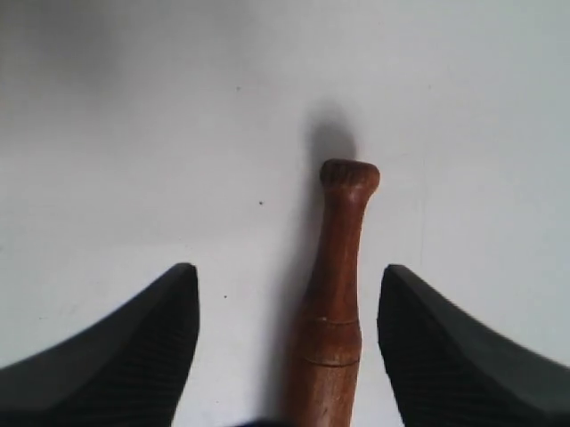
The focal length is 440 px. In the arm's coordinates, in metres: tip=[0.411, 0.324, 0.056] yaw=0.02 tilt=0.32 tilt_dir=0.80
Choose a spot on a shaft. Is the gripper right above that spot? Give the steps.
Shaft: pixel (335, 302)
Where the gripper would land: (247, 253)
Offset right in the picture ≈ 0.031 m
Offset up in the picture ≈ -0.013 m
Picture right, in the arm's axes = (cos(yaw), sin(yaw)) = (cos(0.02), sin(0.02)) = (1.000, 0.020)
Picture up, in the arm's axes = (-sin(yaw), cos(yaw)) = (-0.020, 1.000)
Move = offset right * picture right + offset up * picture up = 0.031 * (1.000, 0.020) + (-0.013) * (-0.020, 1.000) = (0.031, -0.012) m
Target = tip + move = (0.411, 0.324) + (0.031, -0.012) = (0.442, 0.312) m
Distance to move = sqrt(0.031^2 + (-0.012)^2) = 0.033 m
Lined up (within 0.02 m)? 0.033 >= 0.02, so no
